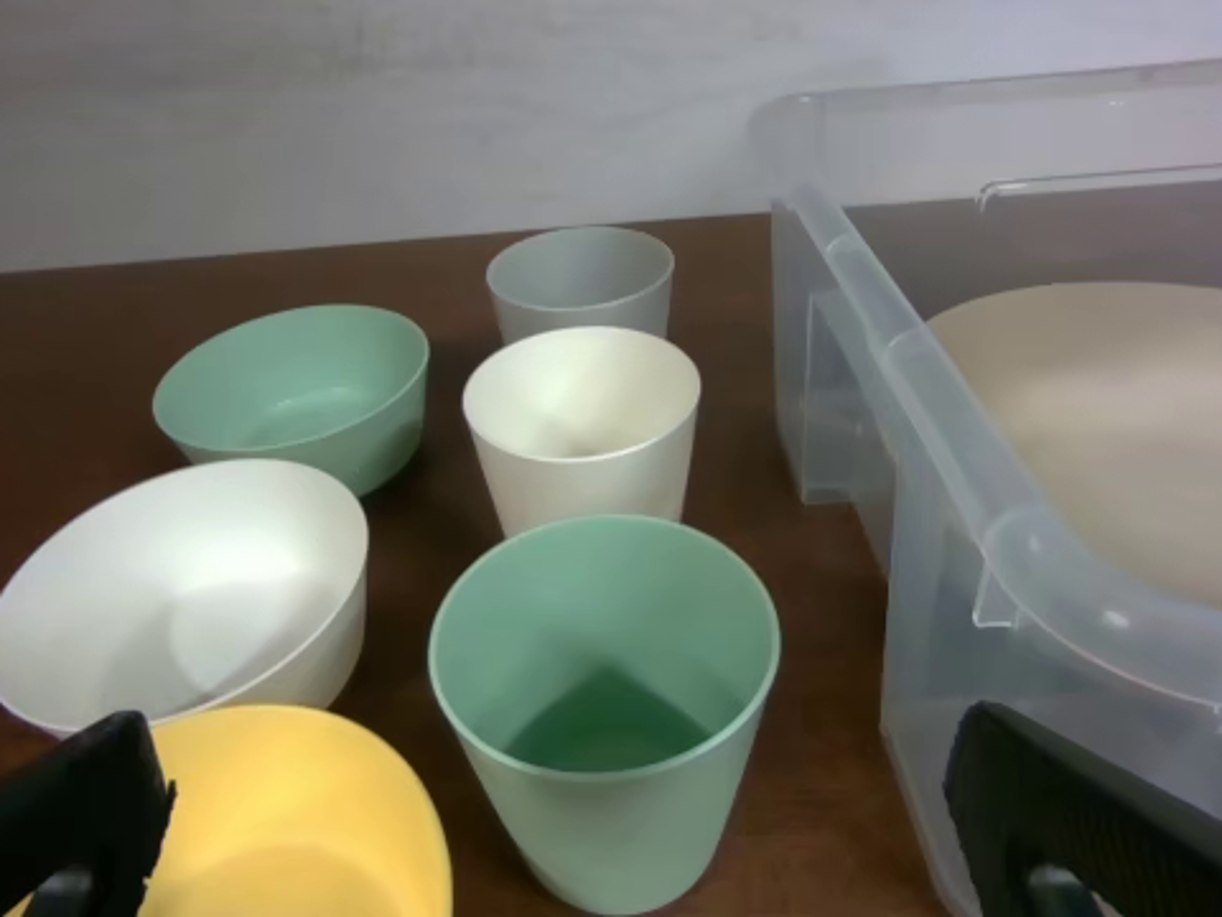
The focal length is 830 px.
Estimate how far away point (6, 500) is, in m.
0.39
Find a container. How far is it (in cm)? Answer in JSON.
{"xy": [1182, 174], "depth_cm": 31.8}
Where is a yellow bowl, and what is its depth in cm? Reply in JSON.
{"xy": [304, 836], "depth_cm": 23.3}
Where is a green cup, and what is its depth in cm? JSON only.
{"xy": [604, 627], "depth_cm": 23.2}
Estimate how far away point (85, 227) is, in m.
0.60
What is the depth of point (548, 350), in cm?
29.4
